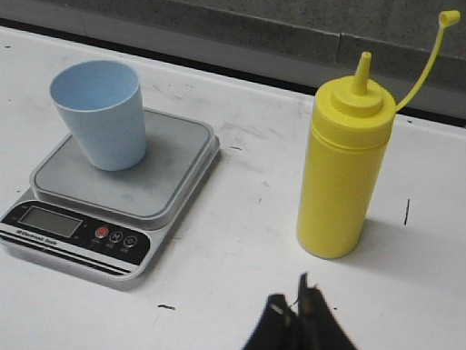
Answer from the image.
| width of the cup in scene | 69 mm. |
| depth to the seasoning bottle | 343 mm. |
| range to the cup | 374 mm. |
